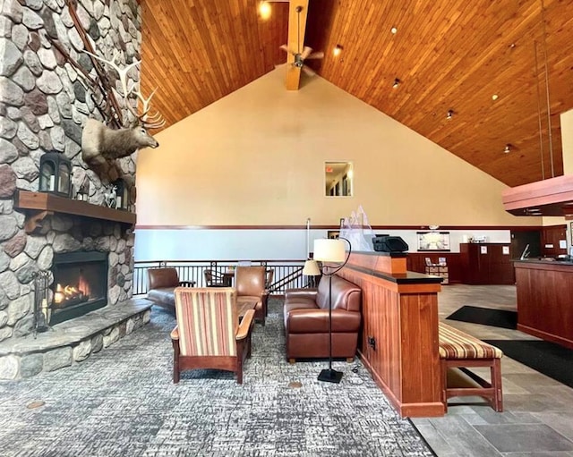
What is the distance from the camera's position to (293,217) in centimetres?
902

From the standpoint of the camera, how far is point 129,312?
4.28m

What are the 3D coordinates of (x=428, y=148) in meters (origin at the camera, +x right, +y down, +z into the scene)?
(4.38, -2.49, 9.31)

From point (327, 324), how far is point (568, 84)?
6131mm

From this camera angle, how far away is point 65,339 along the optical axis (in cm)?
307

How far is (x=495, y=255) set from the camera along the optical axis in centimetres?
939

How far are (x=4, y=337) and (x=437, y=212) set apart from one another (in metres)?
9.90

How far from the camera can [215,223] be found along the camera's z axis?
351 inches

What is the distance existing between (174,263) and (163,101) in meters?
4.25

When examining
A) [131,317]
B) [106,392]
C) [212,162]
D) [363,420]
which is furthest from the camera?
[212,162]

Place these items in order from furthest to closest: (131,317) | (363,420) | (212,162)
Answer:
(212,162), (131,317), (363,420)

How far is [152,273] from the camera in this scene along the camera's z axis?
586 centimetres

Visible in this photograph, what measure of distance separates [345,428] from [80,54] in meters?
4.95

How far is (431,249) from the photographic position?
9398 millimetres

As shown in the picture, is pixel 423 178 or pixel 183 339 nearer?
pixel 183 339

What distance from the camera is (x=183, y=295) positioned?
2.64 m

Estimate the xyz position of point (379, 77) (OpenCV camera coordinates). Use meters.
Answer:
(2.38, -3.89, 7.75)

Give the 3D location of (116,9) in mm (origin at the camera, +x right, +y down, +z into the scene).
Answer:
(-2507, -3241, 4461)

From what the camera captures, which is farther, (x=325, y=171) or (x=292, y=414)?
(x=325, y=171)

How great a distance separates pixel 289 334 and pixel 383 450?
1.53m

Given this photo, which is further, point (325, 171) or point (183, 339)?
point (325, 171)

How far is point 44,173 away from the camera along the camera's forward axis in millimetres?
3264

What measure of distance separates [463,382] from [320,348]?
135 cm
